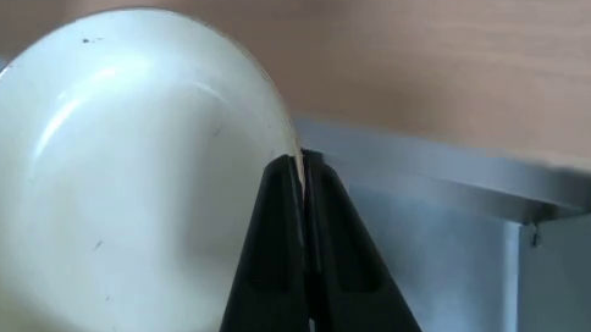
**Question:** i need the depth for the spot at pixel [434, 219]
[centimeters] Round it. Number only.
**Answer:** 89

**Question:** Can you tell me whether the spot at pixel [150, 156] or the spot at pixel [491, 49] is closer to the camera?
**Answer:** spot at pixel [150, 156]

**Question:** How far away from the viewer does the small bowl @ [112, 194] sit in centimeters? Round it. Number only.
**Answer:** 16

